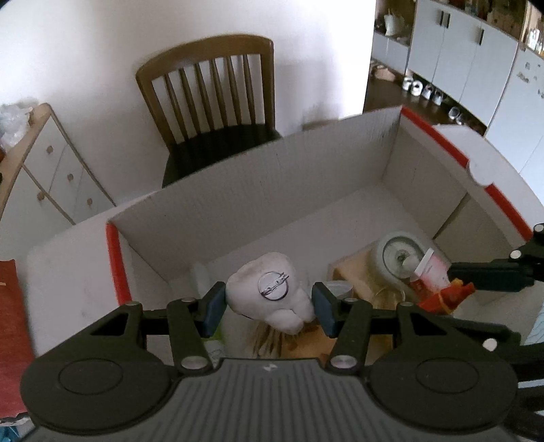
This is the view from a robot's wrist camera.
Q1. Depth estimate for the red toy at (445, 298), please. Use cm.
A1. The z-distance from the camera to the red toy at (445, 298) is 11.5 centimetres.

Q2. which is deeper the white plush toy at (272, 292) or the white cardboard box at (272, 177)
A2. Seen from the camera, of the white plush toy at (272, 292) and the white cardboard box at (272, 177) the further one is the white cardboard box.

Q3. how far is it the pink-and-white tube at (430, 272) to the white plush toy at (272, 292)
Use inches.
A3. The pink-and-white tube at (430, 272) and the white plush toy at (272, 292) sit about 4.5 inches from each other.

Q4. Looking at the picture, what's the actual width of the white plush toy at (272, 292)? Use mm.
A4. The real-world width of the white plush toy at (272, 292) is close to 40 millimetres.

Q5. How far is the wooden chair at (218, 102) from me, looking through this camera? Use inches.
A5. The wooden chair at (218, 102) is at a depth of 33.1 inches.

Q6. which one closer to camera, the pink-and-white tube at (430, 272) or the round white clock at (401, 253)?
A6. Looking at the pink-and-white tube at (430, 272) and the round white clock at (401, 253), the camera sits closer to the pink-and-white tube.

